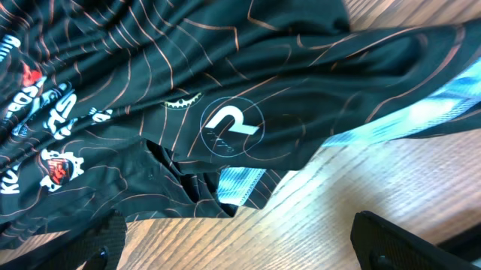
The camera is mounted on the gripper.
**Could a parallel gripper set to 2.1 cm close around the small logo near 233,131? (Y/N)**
N

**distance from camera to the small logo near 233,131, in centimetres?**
17.1 cm

